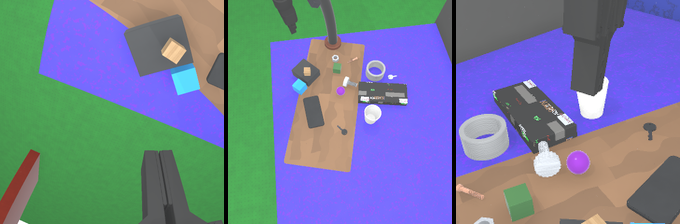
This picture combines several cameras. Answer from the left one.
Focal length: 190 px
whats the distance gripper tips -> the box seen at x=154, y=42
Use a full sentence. The box seen at x=154, y=42 lies roughly 26 centimetres from the fingertips.
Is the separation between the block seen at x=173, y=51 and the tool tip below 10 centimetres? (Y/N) N
